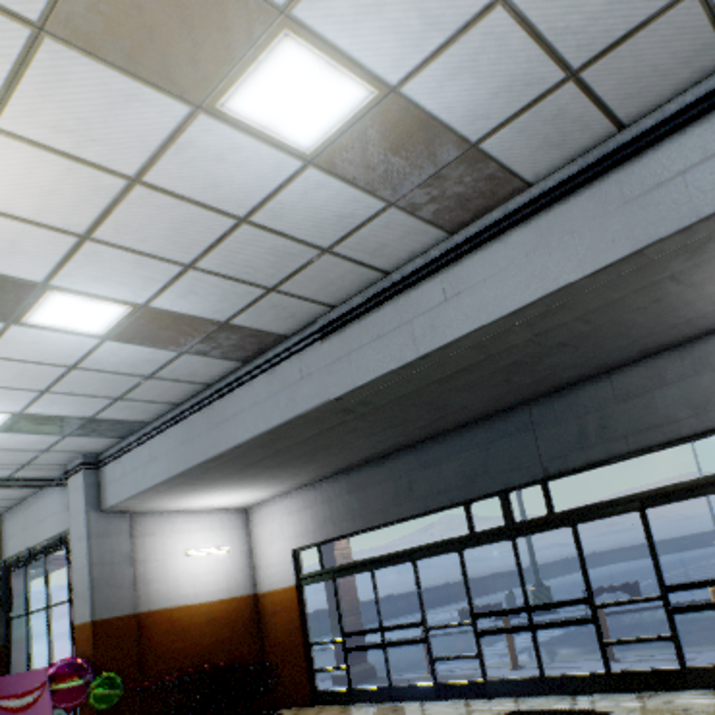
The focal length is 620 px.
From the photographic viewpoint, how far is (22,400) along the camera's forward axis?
339 inches

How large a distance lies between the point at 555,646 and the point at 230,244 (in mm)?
11504

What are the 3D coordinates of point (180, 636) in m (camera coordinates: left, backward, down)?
(3.15, -11.29, 5.12)

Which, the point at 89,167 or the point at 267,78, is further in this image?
the point at 89,167

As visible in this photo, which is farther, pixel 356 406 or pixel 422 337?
pixel 356 406

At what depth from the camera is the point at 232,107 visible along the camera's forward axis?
173 inches

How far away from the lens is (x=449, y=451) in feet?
31.2

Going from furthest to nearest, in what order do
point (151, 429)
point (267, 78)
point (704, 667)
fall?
point (151, 429), point (704, 667), point (267, 78)

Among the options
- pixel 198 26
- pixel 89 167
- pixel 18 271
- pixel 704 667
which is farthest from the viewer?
pixel 704 667

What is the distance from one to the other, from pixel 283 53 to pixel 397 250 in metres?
2.51

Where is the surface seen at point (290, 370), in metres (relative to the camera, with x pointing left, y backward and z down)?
(0.76, -7.75, 0.20)

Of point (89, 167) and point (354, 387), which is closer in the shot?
point (89, 167)

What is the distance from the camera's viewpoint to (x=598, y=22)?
4.00 meters

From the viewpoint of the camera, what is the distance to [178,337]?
24.5 ft

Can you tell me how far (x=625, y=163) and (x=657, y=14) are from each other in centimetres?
114

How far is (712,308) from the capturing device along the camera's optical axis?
6.11 metres

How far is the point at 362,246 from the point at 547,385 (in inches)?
132

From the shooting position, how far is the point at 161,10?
3.72 meters

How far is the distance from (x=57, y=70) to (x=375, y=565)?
850 centimetres

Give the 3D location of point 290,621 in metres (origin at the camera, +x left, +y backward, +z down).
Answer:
(1.24, -11.71, 5.12)

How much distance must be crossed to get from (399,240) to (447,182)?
0.91 meters

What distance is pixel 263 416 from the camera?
8.03 m

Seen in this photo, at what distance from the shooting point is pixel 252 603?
490 inches
